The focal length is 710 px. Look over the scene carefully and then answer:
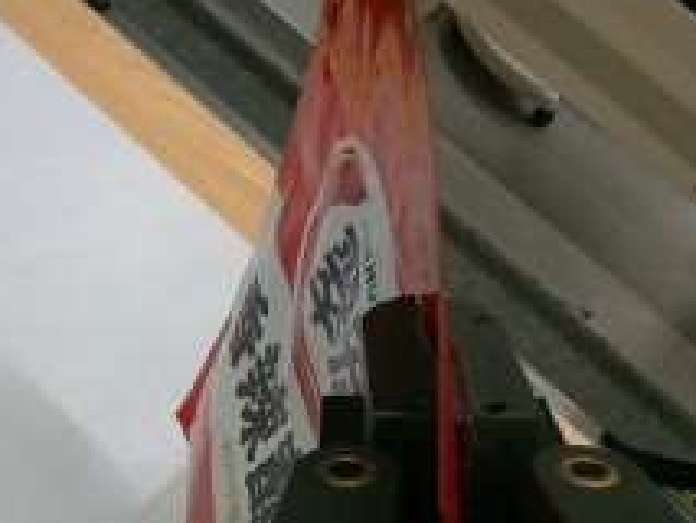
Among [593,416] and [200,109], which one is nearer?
[200,109]

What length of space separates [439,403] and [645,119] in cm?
136.0

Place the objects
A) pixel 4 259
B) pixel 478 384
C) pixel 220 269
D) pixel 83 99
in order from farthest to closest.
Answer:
1. pixel 83 99
2. pixel 220 269
3. pixel 4 259
4. pixel 478 384

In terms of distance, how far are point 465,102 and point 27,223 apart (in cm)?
153.9

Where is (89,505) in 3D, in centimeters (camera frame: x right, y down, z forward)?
(-11.9, 11.3, 32.3)

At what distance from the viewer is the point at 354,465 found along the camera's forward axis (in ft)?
0.239

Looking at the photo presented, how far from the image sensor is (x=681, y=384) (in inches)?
58.16

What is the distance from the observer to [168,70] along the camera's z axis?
149.3 cm

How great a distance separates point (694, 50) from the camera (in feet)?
3.920

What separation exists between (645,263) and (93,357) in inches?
61.77

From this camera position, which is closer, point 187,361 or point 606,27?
point 187,361

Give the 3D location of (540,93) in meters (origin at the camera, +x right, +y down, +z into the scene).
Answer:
(0.489, -0.424, 1.818)

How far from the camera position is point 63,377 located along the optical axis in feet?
1.169

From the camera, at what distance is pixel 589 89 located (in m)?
1.338

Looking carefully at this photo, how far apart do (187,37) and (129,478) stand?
1.399 m

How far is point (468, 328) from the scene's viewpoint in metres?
0.100

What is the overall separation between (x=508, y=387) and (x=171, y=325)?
33.7 cm

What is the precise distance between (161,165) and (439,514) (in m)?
0.452

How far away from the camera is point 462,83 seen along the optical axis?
73.46 inches

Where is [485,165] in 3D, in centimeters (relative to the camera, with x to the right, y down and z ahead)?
(32.4, -22.5, 168.6)

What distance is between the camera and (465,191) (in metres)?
1.597

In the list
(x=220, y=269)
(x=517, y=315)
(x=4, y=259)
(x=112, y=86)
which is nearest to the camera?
(x=4, y=259)

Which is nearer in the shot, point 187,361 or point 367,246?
point 367,246
